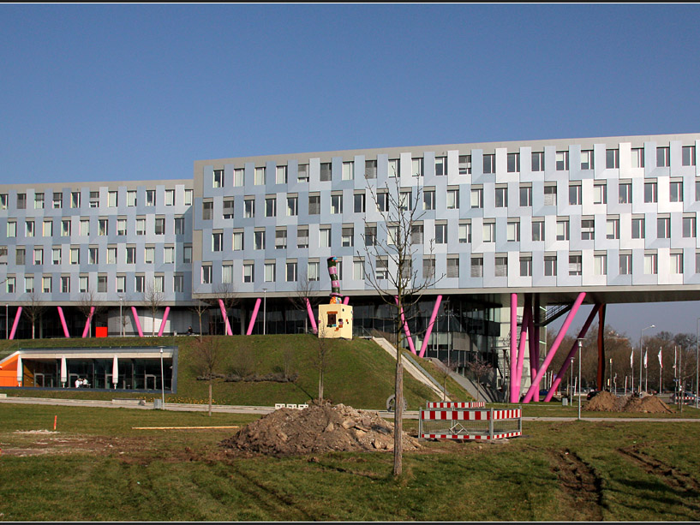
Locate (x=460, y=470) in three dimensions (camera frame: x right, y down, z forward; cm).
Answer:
(266, 501, 1745)

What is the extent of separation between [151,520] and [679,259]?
58330mm

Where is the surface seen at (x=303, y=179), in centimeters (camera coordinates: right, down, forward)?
(-454, -815, 7095)

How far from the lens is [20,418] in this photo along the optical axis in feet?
110

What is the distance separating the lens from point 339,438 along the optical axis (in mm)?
21451

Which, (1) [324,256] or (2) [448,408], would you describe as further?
(1) [324,256]

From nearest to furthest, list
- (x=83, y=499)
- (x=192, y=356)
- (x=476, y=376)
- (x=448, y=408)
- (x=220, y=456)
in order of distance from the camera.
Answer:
1. (x=83, y=499)
2. (x=220, y=456)
3. (x=448, y=408)
4. (x=192, y=356)
5. (x=476, y=376)

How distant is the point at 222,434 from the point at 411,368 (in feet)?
106

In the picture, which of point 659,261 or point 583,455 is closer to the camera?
point 583,455

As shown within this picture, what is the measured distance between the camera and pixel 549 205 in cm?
6439

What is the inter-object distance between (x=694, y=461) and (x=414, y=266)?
4679 cm

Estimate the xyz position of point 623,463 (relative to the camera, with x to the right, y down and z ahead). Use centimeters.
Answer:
(707, 521, 1882)

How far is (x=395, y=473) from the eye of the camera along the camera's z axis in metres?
16.1

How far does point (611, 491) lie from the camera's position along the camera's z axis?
14874 mm

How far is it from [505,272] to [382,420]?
137 feet

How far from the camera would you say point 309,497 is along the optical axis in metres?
14.2

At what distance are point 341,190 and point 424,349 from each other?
17.1 m

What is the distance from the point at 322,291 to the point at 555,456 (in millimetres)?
49554

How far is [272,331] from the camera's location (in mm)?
78785

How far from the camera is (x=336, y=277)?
63553mm

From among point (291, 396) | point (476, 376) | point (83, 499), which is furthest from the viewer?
point (476, 376)

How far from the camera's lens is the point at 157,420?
3493 cm

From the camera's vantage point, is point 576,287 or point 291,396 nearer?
point 291,396
